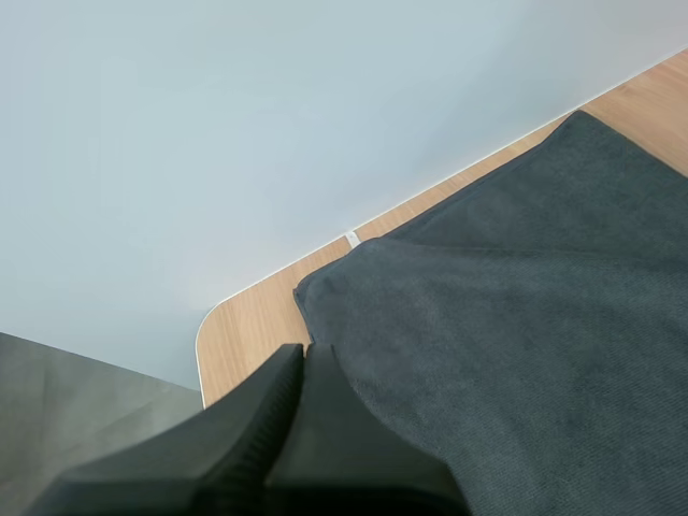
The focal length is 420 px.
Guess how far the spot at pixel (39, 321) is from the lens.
41 cm
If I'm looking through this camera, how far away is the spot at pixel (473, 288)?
39 cm
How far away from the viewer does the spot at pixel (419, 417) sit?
36 cm
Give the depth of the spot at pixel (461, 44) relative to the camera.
34 cm
